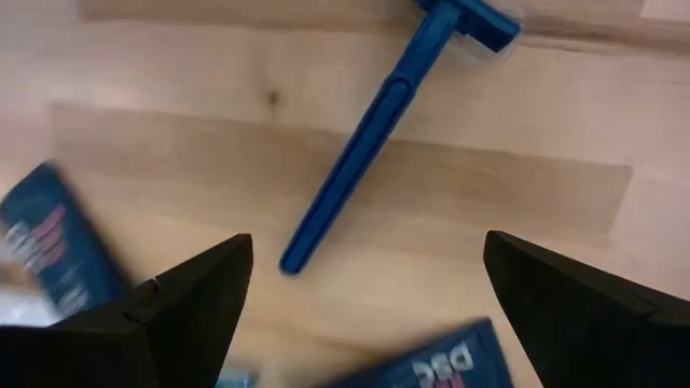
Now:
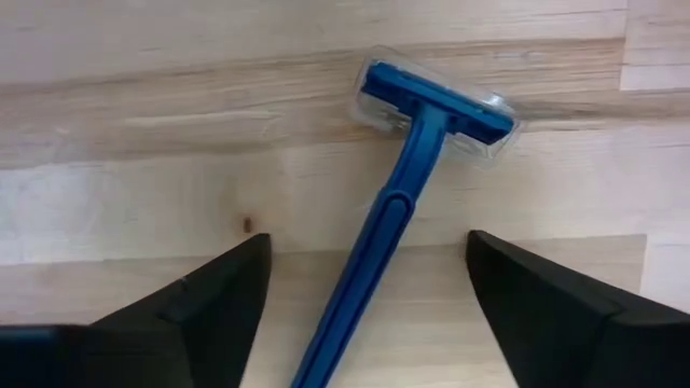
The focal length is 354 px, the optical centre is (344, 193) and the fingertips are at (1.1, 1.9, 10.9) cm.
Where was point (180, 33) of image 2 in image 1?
out of view
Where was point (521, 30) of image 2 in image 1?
out of view
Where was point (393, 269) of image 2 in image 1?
[395, 159]
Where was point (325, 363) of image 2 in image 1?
[315, 228]
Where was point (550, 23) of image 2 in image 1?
out of view
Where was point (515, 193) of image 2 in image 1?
[515, 106]
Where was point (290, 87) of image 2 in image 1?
out of view
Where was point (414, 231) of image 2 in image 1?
[419, 127]
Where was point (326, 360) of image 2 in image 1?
[316, 226]
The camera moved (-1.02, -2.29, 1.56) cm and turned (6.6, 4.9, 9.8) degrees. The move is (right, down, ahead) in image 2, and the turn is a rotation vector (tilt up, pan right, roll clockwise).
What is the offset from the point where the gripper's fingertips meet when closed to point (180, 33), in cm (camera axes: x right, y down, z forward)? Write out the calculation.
Same point in image 1: out of view, so can't triangulate
Estimated depth ≈ 9.5 cm
Right of the camera = (x - centre x) * depth / focal length = (180 - 344) * 9.5 / 354 = -4.4 cm
Down from the camera = (y - centre y) * depth / focal length = (33 - 193) * 9.5 / 354 = -4.3 cm
Offset = (right, down, depth) - fingertips = (-4.4, -4.3, 9.5) - (1.1, 1.9, 10.9) = (-5.5, -6.2, -1.4) cm
Is that point where the fingertips would close? no
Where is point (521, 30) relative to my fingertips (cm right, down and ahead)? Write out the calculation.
Same point in image 1: out of view, so can't triangulate
Estimated depth ≈ 9.5 cm
Right of the camera = (x - centre x) * depth / focal length = (521 - 344) * 9.5 / 354 = 4.8 cm
Down from the camera = (y - centre y) * depth / focal length = (30 - 193) * 9.5 / 354 = -4.4 cm
Offset = (right, down, depth) - fingertips = (4.8, -4.4, 9.5) - (1.1, 1.9, 10.9) = (3.7, -6.3, -1.4) cm
Is that point where the fingertips would close? no
